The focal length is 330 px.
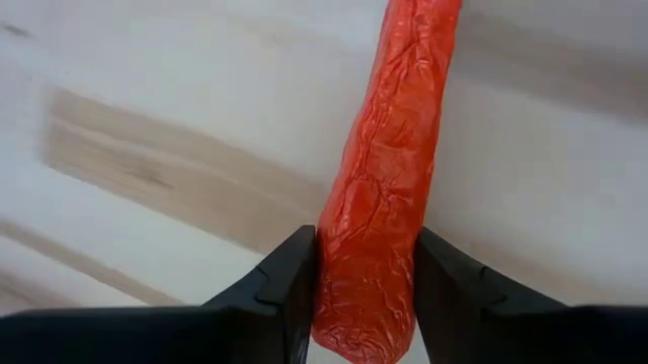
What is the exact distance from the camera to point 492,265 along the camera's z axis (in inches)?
4.78

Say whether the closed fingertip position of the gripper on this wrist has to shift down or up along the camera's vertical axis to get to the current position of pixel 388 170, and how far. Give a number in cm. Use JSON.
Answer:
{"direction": "up", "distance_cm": 2.2}

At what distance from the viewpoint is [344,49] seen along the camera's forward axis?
123 mm

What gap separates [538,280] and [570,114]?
59mm

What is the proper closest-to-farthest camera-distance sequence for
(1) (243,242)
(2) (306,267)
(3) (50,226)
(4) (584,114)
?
(2) (306,267) → (4) (584,114) → (1) (243,242) → (3) (50,226)

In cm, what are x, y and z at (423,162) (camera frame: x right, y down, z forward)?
(2.7, -0.6, 9.4)

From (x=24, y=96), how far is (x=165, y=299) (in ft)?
0.39

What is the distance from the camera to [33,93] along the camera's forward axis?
0.508 feet

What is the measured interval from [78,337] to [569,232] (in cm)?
13.7

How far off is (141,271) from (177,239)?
2.7 centimetres

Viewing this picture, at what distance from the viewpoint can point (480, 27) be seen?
0.11 m

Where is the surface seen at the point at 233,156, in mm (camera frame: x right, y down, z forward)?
(-39, -12, 138)

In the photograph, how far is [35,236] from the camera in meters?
0.16

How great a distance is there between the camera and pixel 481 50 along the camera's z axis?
0.11 meters

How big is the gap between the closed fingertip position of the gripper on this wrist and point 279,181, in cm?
4.4

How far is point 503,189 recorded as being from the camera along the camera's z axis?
0.12m

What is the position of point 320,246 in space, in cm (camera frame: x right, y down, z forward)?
(-0.2, 1.8, 9.6)

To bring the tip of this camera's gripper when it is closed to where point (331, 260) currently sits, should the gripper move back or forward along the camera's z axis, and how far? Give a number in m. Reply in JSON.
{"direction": "back", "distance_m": 0.017}

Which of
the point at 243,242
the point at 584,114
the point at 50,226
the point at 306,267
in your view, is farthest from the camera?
the point at 50,226

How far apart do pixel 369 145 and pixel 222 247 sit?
0.09 meters

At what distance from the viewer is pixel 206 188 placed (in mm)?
142

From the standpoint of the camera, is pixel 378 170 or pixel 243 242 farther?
pixel 243 242

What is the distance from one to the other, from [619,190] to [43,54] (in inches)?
9.52

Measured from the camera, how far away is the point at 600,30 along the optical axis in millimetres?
106

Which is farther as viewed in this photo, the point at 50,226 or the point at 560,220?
the point at 50,226

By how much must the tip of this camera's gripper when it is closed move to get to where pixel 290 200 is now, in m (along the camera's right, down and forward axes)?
(-0.026, -0.012, 0.026)

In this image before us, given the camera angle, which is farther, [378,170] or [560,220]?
[560,220]
